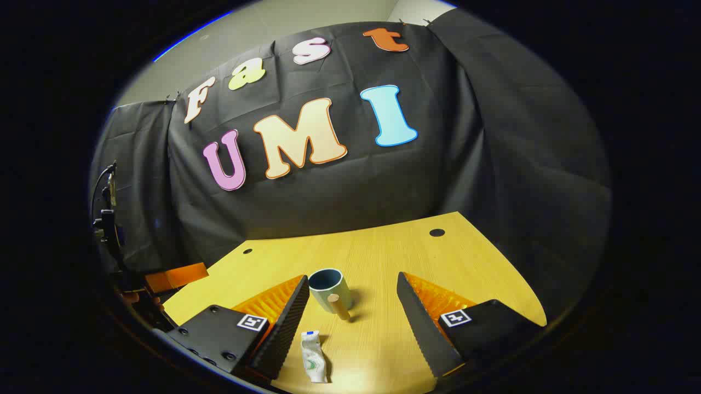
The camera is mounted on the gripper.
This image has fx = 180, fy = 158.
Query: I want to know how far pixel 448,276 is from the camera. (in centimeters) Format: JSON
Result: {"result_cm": 30.5}
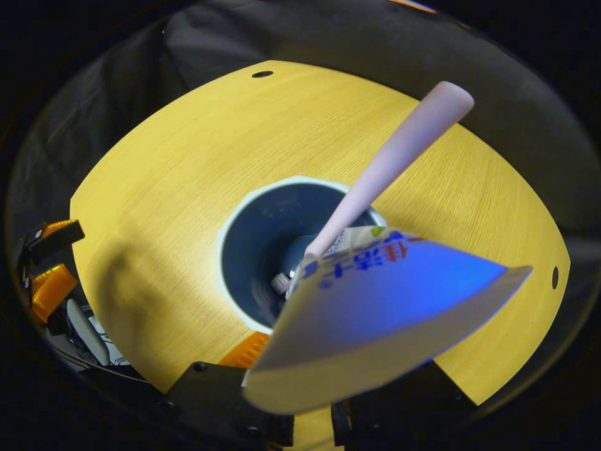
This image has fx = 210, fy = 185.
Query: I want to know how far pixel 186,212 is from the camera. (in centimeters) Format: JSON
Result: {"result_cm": 27.6}
